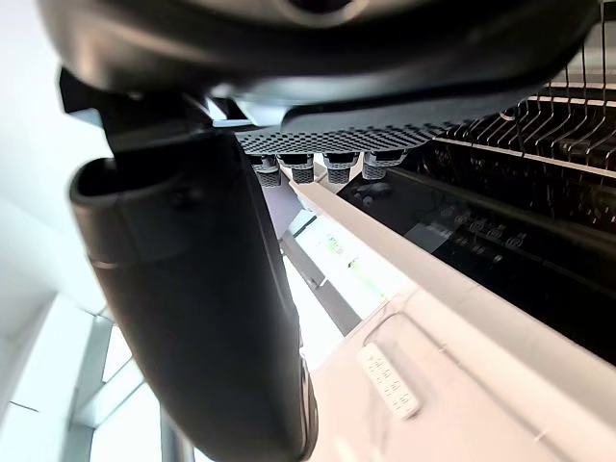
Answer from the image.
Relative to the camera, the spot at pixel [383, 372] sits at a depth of 81 centimetres.
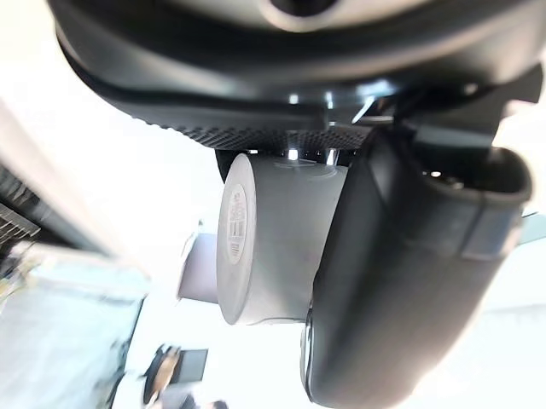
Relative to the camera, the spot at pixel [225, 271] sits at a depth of 10 centimetres.
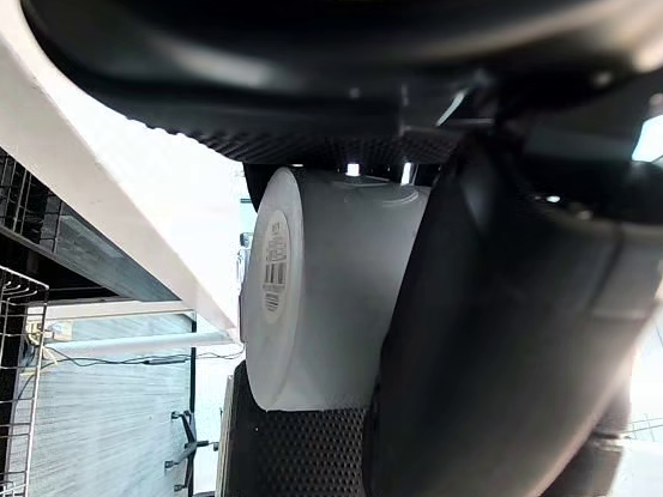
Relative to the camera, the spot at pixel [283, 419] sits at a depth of 13 centimetres.
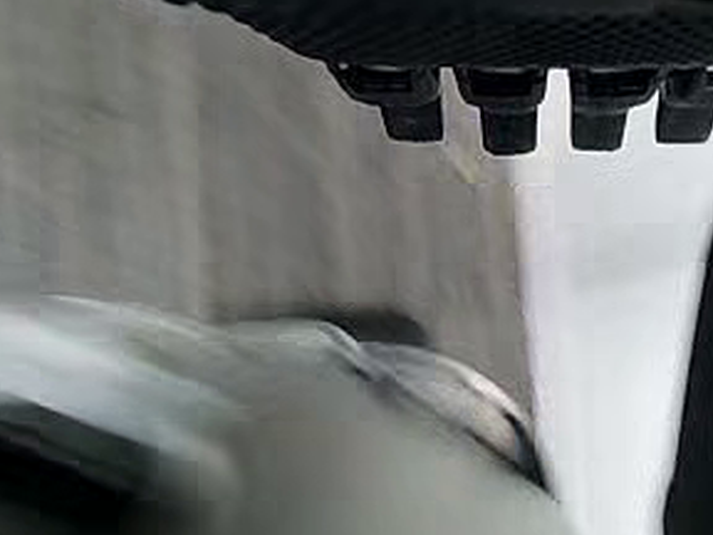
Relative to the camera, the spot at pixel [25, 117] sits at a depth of 58 centimetres.
